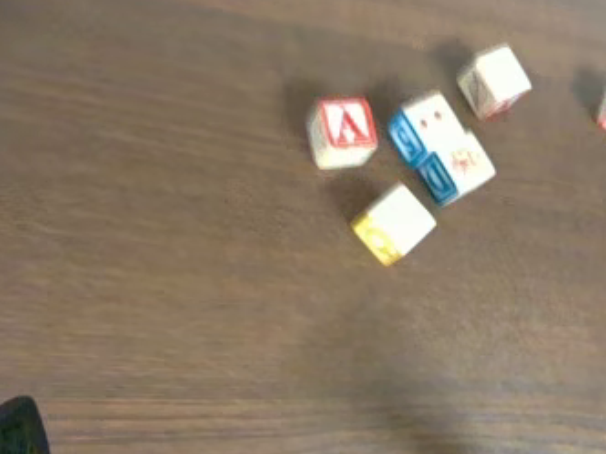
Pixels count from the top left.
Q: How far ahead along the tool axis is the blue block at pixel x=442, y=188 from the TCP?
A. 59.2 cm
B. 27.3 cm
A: B
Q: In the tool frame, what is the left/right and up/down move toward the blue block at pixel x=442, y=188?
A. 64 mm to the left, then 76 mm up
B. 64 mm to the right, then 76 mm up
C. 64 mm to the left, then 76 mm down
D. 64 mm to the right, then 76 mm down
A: D
